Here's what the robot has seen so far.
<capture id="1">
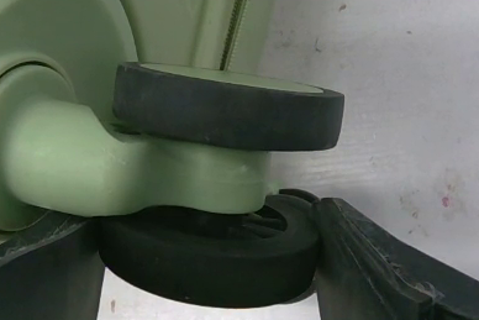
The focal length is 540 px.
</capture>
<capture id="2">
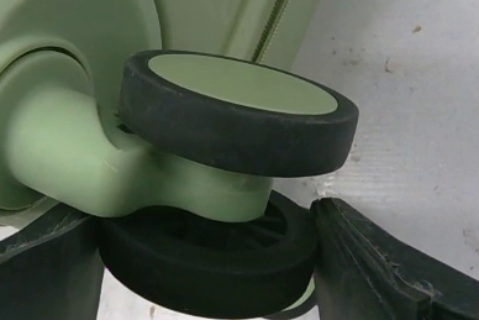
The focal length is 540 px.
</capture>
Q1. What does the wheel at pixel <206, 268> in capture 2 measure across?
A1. It measures about 2.0 cm.

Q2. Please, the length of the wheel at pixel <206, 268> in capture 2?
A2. 4.4 cm.

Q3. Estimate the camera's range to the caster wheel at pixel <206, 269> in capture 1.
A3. About 10.5 cm from the camera.

